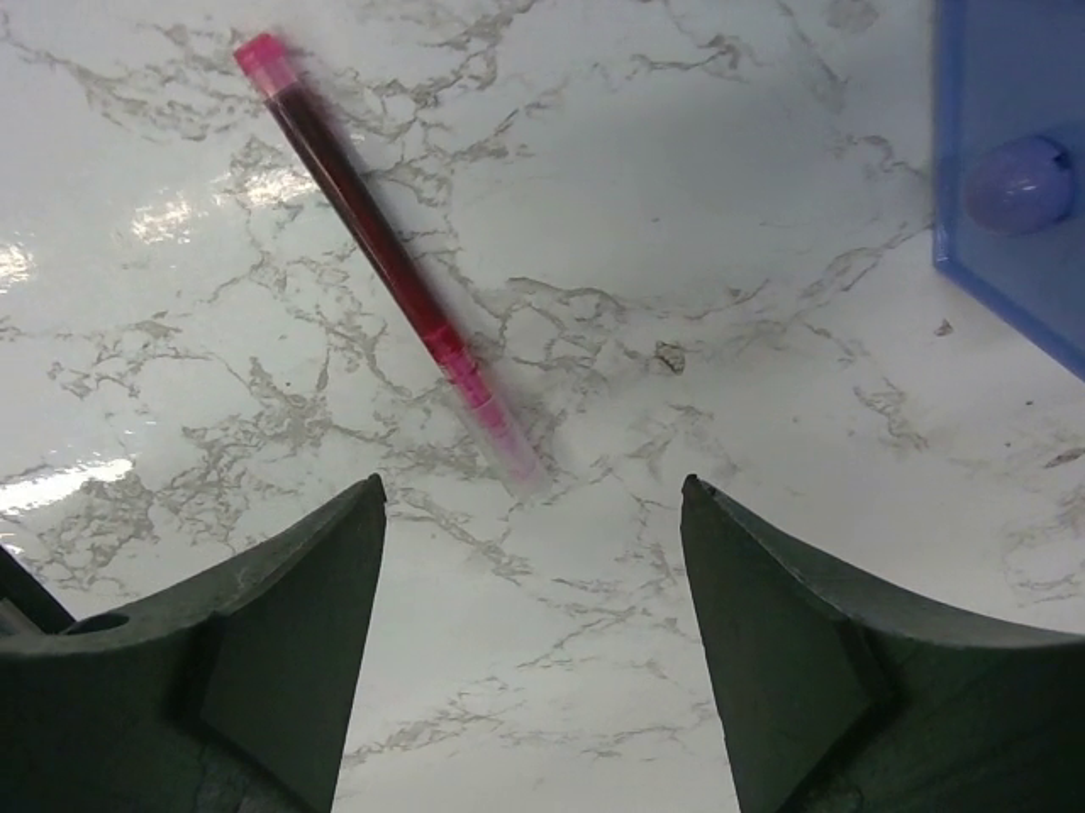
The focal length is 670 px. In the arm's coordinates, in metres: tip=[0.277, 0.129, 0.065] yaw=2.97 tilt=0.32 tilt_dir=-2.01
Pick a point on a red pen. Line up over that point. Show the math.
Red pen: at (382, 254)
Going straight down, the gripper lands at: (516, 379)
Gap right in the picture ~ -0.033 m
Gap up in the picture ~ 0.042 m
Picture right, in the arm's axes = (cos(yaw), sin(yaw)) = (cos(2.97), sin(2.97)) = (-0.985, 0.171)
Picture up, in the arm's axes = (-sin(yaw), cos(yaw)) = (-0.171, -0.985)
Move = gap right * picture right + gap up * picture up = -0.033 * (-0.985, 0.171) + 0.042 * (-0.171, -0.985) = (0.025, -0.047) m
New position = tip + move = (0.277, 0.129) + (0.025, -0.047) = (0.302, 0.082) m
Distance to move = sqrt(0.025**2 + (-0.047)**2) = 0.053 m
Lined up to begin with (within 0.02 m)? 0.053 >= 0.02, so no
